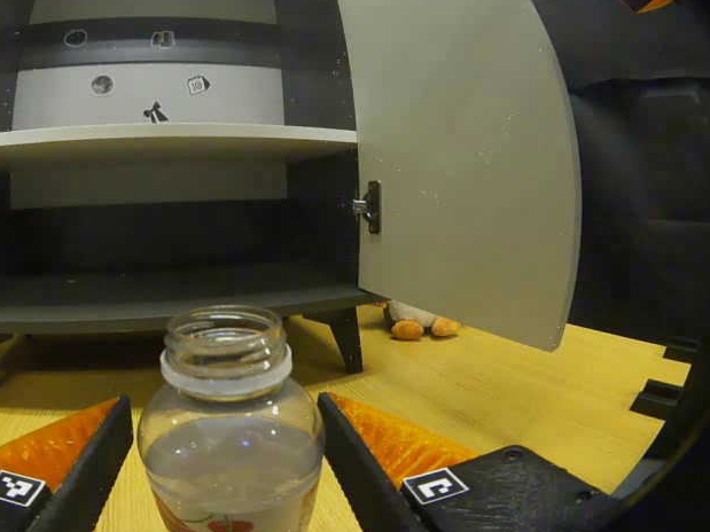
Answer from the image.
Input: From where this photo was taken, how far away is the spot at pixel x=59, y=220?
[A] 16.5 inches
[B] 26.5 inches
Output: A
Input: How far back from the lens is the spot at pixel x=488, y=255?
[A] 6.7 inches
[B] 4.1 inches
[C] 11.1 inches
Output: C
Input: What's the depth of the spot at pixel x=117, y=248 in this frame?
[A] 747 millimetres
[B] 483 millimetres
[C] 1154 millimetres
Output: B
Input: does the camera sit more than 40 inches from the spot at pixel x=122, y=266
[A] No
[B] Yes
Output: A
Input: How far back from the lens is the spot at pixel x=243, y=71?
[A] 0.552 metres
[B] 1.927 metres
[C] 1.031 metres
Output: A
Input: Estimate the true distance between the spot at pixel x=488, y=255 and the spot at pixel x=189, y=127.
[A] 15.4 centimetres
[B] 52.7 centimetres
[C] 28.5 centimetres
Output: C
